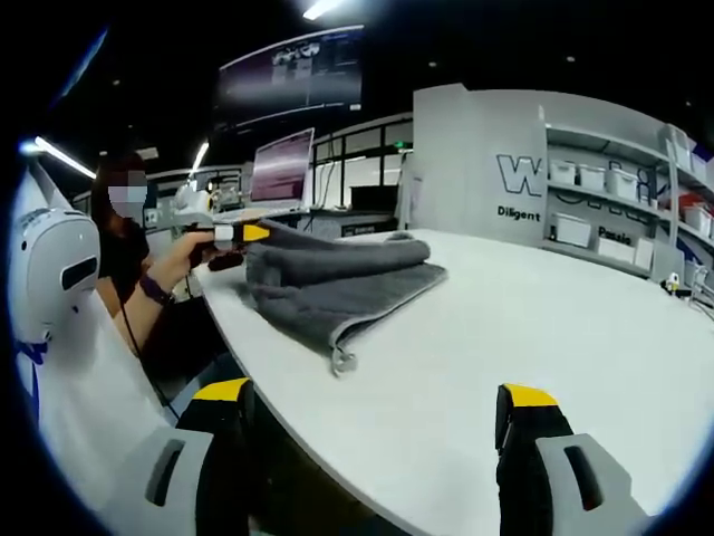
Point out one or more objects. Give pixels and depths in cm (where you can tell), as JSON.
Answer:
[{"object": "grey towel", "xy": [335, 278], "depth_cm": 40.6}, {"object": "white table", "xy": [580, 324]}]

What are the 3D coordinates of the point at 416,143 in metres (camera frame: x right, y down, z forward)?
(0.640, -1.842, 2.830)

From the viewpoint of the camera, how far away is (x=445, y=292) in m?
0.40

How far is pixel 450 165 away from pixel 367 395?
3082mm

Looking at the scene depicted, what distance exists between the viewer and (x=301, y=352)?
227mm

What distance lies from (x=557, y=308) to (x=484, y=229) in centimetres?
261.9

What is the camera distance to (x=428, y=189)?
2.92 m

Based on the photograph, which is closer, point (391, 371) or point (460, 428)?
point (460, 428)

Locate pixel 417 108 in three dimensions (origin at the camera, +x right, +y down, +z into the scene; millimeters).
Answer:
(669, -2367, 2651)

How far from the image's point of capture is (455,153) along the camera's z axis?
255.9 cm

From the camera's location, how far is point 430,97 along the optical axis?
8.160ft

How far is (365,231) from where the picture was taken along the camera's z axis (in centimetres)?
272.8

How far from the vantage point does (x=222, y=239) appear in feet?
1.09

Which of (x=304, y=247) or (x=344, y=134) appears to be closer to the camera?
(x=304, y=247)

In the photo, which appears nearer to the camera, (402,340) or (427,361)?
(427,361)

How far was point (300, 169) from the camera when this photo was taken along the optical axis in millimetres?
629

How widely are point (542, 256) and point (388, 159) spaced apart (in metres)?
3.78

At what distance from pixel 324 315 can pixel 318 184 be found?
5.66 meters
